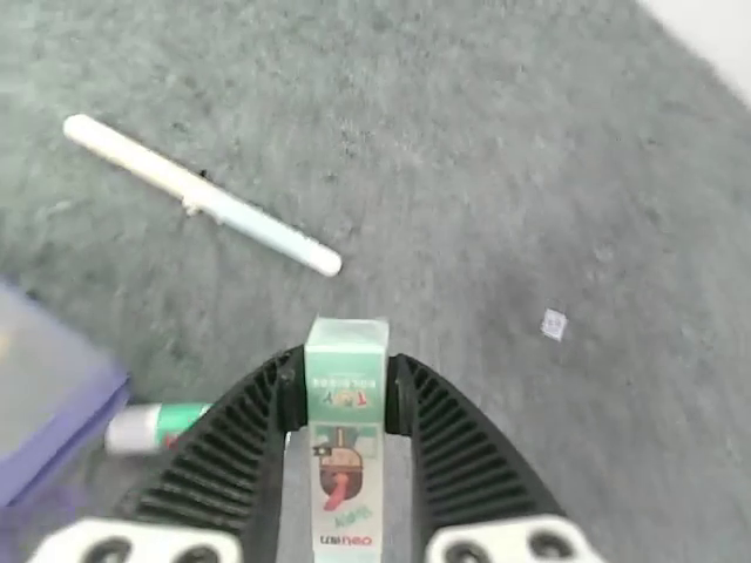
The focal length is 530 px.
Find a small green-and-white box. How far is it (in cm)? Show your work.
Pixel: (343, 406)
Opposite edges: (308, 439), (382, 441)
Span in the image = √((382 - 308)² + (441 - 439)²) = 74 px
Physical span ≈ 1.8 cm
Distance from the camera = focal length × physical span / span in the image = 530 × 1.8 / 74 = 12.9 cm
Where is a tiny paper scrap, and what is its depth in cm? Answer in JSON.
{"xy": [553, 324], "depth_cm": 29.4}
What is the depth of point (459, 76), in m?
0.290
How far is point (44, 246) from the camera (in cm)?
25.2
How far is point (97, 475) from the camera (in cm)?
25.2
